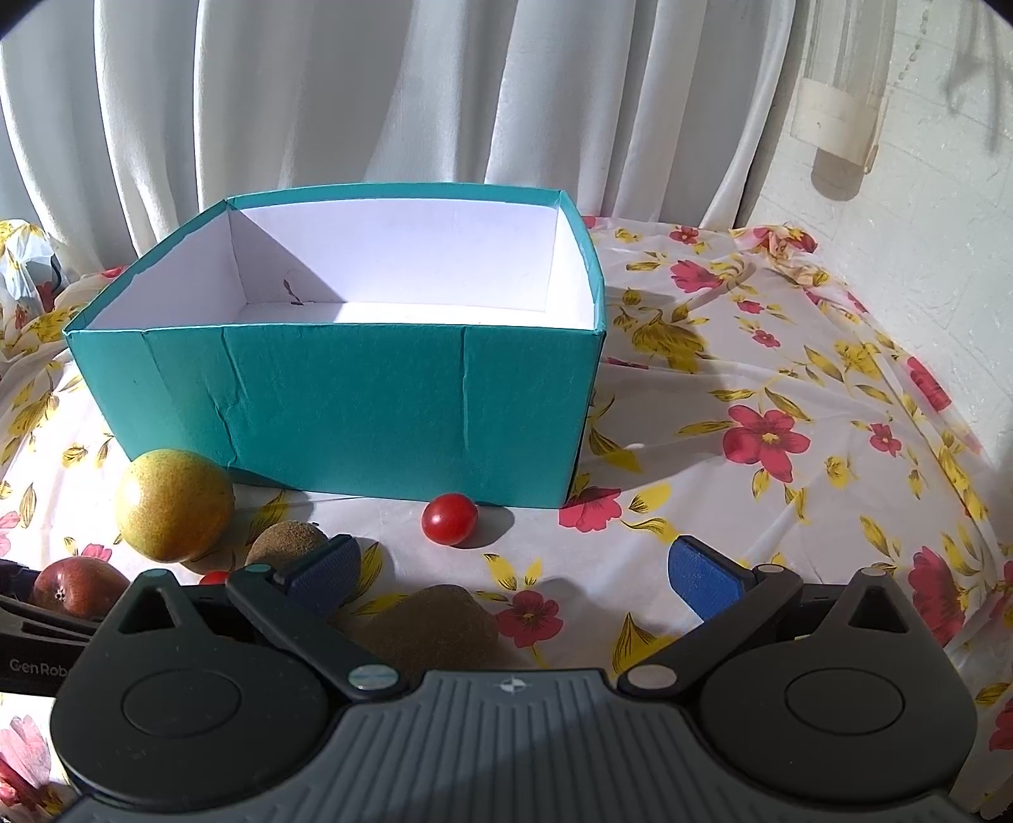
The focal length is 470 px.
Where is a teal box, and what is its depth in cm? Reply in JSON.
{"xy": [406, 341], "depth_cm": 17.4}
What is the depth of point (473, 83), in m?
0.42
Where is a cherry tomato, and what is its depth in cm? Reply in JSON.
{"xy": [451, 515], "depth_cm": 21.8}
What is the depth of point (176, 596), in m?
0.07
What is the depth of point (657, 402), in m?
0.32
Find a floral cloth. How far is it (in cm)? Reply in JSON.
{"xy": [758, 418], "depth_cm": 31.6}
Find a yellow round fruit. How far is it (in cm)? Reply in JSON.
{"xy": [174, 504], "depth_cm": 17.5}
